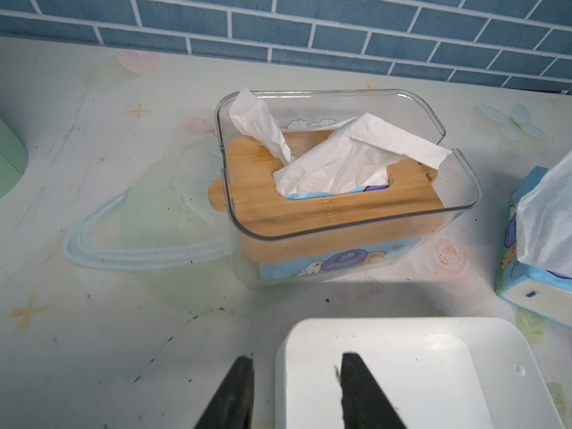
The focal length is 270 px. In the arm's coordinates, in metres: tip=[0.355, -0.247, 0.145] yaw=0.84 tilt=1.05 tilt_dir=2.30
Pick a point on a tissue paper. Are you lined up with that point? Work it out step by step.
Tissue paper: at (566, 214)
Where the gripper would land if it went straight down: (262, 377)
Offset right in the picture ≈ 0.256 m
Offset up in the picture ≈ 0.116 m
Picture right, in the arm's axes = (cos(yaw), sin(yaw)) = (cos(0.84), sin(0.84)) = (0.667, 0.745)
Picture up, in the arm's axes = (-sin(yaw), cos(yaw)) = (-0.745, 0.667)
Move = offset right × picture right + offset up × picture up = 0.256 × (0.667, 0.745) + 0.116 × (-0.745, 0.667) = (0.084, 0.268) m
Target = tip + move = (0.355, -0.247) + (0.084, 0.268) = (0.439, 0.021) m
Length of the move = √(0.084² + 0.268²) = 0.281 m
Lined up (within 0.02 m)? 0.281 ≥ 0.02, so no
